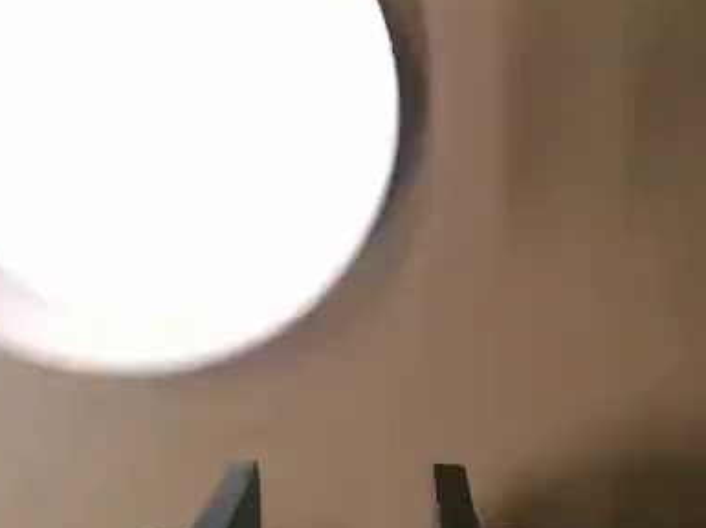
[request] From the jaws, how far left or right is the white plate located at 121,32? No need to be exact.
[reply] Left by 8 cm
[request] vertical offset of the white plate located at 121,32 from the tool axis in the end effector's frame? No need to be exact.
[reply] Up by 12 cm
